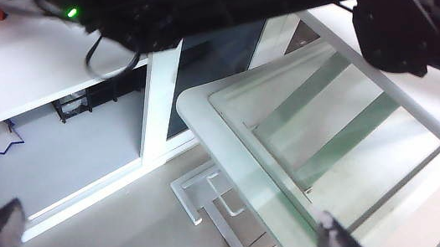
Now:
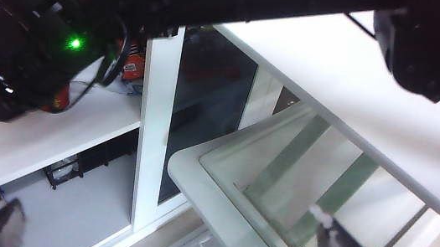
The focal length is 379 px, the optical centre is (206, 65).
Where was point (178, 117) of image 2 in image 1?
[187, 55]
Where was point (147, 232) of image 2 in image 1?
[155, 165]
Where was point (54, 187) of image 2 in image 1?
[64, 121]
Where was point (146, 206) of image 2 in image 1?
[155, 141]
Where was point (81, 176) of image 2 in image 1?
[90, 110]
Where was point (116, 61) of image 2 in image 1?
moved
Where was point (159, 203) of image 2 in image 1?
[168, 138]
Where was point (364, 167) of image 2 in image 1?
[382, 108]
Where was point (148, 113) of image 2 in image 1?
hidden
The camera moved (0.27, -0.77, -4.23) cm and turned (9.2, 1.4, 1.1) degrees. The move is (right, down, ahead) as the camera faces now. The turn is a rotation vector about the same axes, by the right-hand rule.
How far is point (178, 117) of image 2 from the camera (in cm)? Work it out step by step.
Same point in image 1: (187, 55)
Lens distortion: small
Corrected for the turn = (187, 55) rotated by (-9.2, -1.4, -1.1) degrees = (178, 117)
Disparity in x = 178 - 178 = 0 px, too small to triangulate
Depth ≈ 83.8 cm
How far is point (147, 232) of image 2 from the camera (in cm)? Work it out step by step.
Same point in image 1: (155, 165)
Lens distortion: small
Corrected for the turn = (155, 165) rotated by (-9.2, -1.4, -1.1) degrees = (145, 235)
Disparity in y = 235 - 232 = 3 px, too small to triangulate
Depth ≈ 107.6 cm
